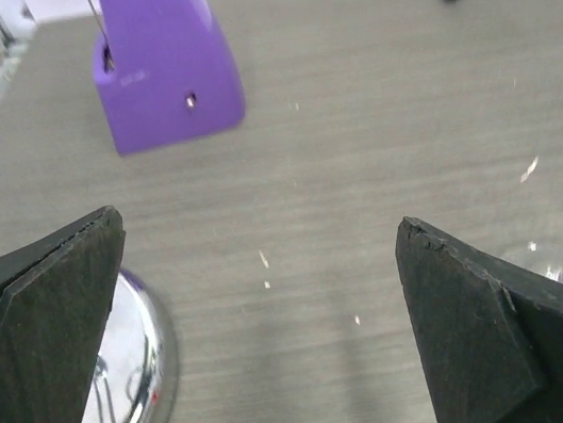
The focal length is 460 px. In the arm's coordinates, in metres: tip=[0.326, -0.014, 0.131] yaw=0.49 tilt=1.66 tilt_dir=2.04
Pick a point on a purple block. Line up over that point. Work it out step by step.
Purple block: pixel (168, 86)
Spot straight below the gripper: (297, 373)
Offset right in the picture: about -0.080 m
Offset up in the picture: about 0.190 m
Picture right, in the arm's axes = (cos(yaw), sin(yaw)) = (cos(0.49), sin(0.49)) = (0.882, 0.471)
Picture up, in the arm's axes = (-sin(yaw), cos(yaw)) = (-0.471, 0.882)
Move = offset right * picture right + offset up * picture up = -0.080 * (0.882, 0.471) + 0.190 * (-0.471, 0.882) = (-0.160, 0.130) m
Target = tip + move = (0.326, -0.014) + (-0.160, 0.130) = (0.166, 0.116) m
Length of the move = sqrt((-0.160)^2 + 0.130^2) = 0.206 m
Already lined up (within 0.02 m)? 0.206 >= 0.02, so no
